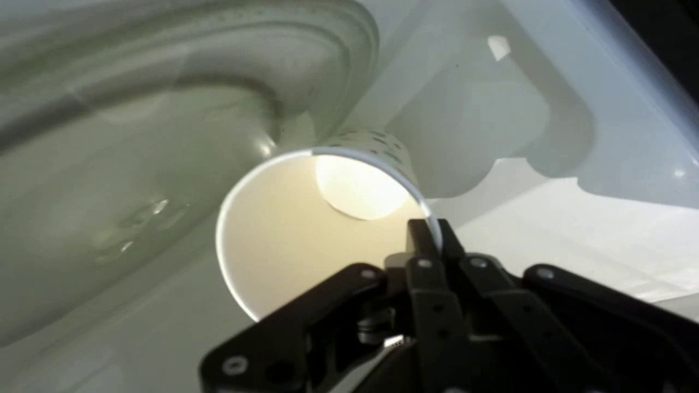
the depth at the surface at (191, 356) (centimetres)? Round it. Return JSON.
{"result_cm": 33}
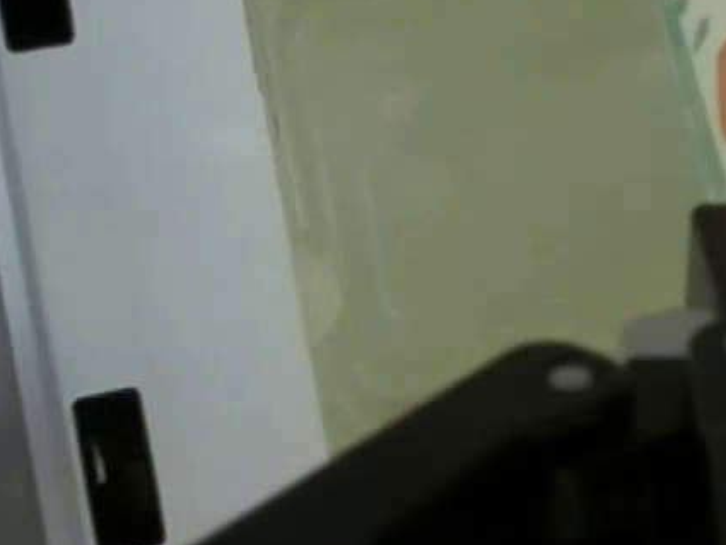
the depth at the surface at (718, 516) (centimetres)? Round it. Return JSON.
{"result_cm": 9}
